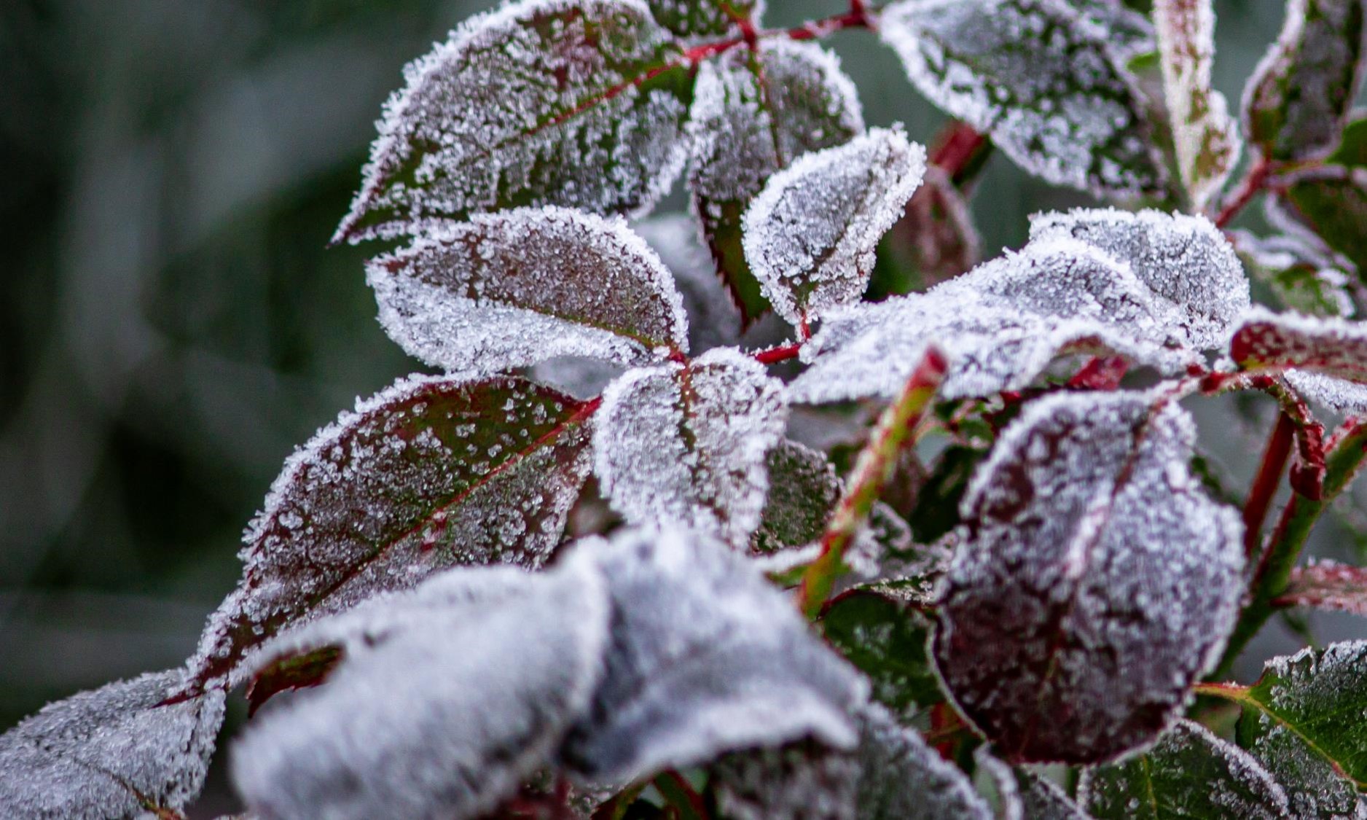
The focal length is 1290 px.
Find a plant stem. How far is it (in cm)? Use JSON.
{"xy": [870, 477], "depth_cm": 11.4}
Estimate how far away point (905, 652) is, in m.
0.166
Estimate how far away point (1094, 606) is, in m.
0.121
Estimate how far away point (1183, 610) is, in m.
0.120
